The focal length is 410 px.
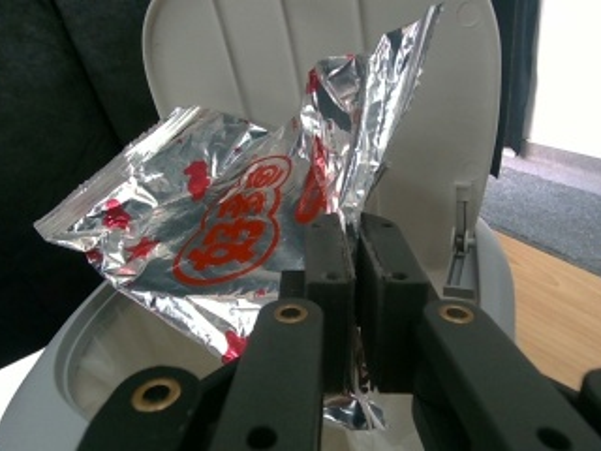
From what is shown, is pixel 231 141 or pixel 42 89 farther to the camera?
pixel 42 89

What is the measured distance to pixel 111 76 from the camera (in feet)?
3.387

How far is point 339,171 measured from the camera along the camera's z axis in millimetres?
124

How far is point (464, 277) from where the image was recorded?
0.559ft

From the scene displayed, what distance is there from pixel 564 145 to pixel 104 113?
1.717 m

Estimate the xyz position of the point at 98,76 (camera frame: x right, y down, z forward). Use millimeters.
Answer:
(-498, -369, 1018)

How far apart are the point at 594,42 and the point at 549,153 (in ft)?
1.536

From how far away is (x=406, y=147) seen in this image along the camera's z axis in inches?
6.86

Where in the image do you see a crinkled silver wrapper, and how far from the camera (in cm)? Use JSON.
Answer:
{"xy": [226, 226], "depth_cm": 16.0}

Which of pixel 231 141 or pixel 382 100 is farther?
pixel 231 141

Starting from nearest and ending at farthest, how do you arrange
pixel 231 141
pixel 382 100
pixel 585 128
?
1. pixel 382 100
2. pixel 231 141
3. pixel 585 128

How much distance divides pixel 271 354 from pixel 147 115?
117.1cm

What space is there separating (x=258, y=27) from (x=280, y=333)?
15.5 cm

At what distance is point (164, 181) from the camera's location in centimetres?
18.0

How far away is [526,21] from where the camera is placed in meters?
1.495

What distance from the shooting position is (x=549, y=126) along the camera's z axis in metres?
1.682

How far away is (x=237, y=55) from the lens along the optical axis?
0.621 feet

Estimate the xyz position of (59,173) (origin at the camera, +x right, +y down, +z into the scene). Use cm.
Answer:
(-60.5, -13.0, 103.7)
